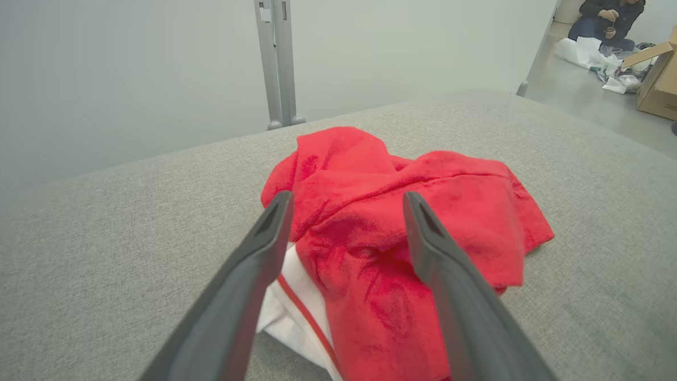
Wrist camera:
### Who's closer to the camera, the spot at (52, 15) or the spot at (302, 248)?
1) the spot at (302, 248) 2) the spot at (52, 15)
1

### how far away is the garment located at (374, 214) from the camera in this shot
1) 8.7cm 2) 12.3cm
2

### closer one? the spot at (144, 276) / the spot at (353, 184)
1) the spot at (353, 184) 2) the spot at (144, 276)
1

### For this image, is the camera closer to the spot at (455, 367) or not, when compared with the spot at (132, 379)?
1) Yes 2) No
1

### Tell me how far into the scene the spot at (49, 332) sits, measured from the camera.
1) 16.8cm 2) 7.9cm
1

### Calculate the distance from the garment located at (374, 214) to the spot at (353, 184).
1) 2.2cm 2) 1.1cm
1

